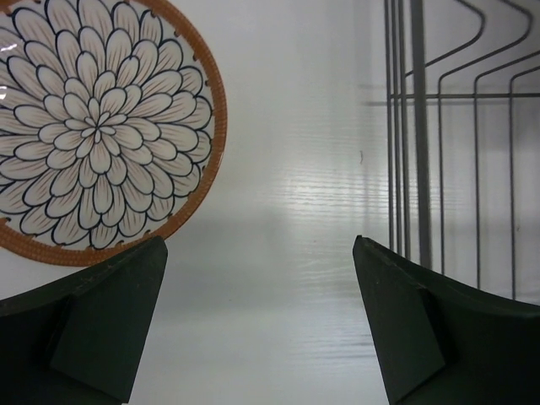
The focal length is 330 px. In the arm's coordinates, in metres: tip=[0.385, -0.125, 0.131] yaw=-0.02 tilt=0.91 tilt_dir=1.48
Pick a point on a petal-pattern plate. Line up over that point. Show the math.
Petal-pattern plate: at (113, 107)
Where the gripper would land: (251, 231)
Offset right in the picture: about -0.105 m
Offset up in the picture: about 0.096 m
Picture right, in the arm's axes = (cos(yaw), sin(yaw)) = (cos(-0.02), sin(-0.02)) = (1.000, -0.020)
Picture up, in the arm's axes = (-sin(yaw), cos(yaw)) = (0.020, 1.000)
Move = offset right * picture right + offset up * picture up = -0.105 * (1.000, -0.020) + 0.096 * (0.020, 1.000) = (-0.103, 0.098) m
Goal = tip + move = (0.385, -0.125) + (-0.103, 0.098) = (0.282, -0.027) m
Length of the move = sqrt((-0.103)^2 + 0.098^2) = 0.142 m
Lined up before moving (within 0.02 m)? 0.142 >= 0.02, so no
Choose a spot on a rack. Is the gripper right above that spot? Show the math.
Rack: at (509, 61)
Where the gripper would land: (251, 231)
Offset right in the picture: about 0.218 m
Offset up in the picture: about 0.141 m
Picture right, in the arm's axes = (cos(yaw), sin(yaw)) = (cos(-0.02), sin(-0.02)) = (1.000, -0.020)
Picture up, in the arm's axes = (-sin(yaw), cos(yaw)) = (0.020, 1.000)
Move = offset right * picture right + offset up * picture up = 0.218 * (1.000, -0.020) + 0.141 * (0.020, 1.000) = (0.221, 0.137) m
Goal = tip + move = (0.385, -0.125) + (0.221, 0.137) = (0.606, 0.012) m
Length of the move = sqrt(0.221^2 + 0.137^2) = 0.260 m
Lined up (within 0.02 m)? 0.260 >= 0.02, so no
